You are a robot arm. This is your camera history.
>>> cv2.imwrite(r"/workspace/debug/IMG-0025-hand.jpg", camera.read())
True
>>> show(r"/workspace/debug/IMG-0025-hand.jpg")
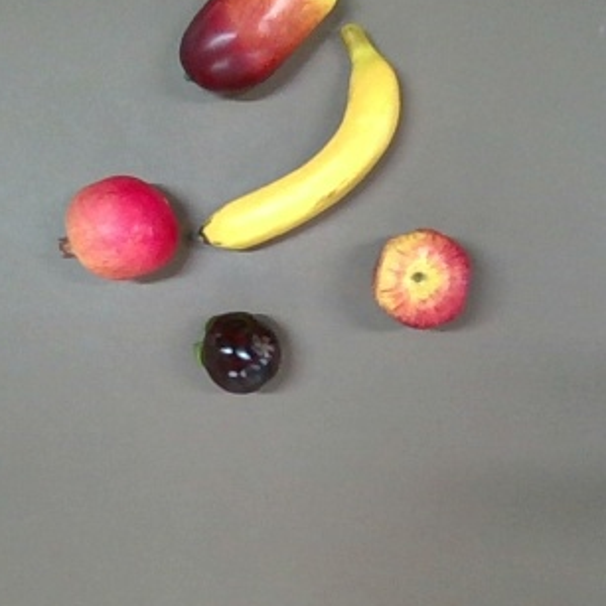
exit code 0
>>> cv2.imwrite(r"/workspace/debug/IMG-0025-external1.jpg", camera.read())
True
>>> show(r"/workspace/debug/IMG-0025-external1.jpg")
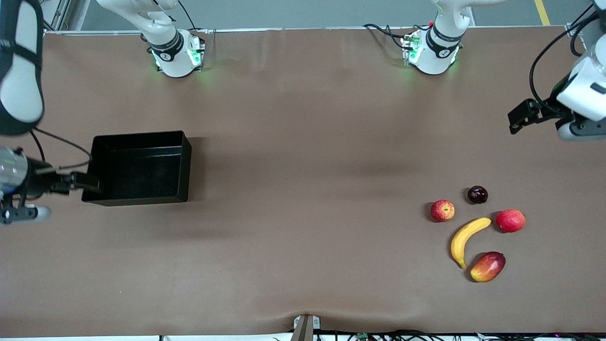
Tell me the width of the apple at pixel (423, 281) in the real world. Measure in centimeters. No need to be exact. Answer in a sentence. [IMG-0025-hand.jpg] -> The apple at pixel (423, 281) has a width of 7 cm.
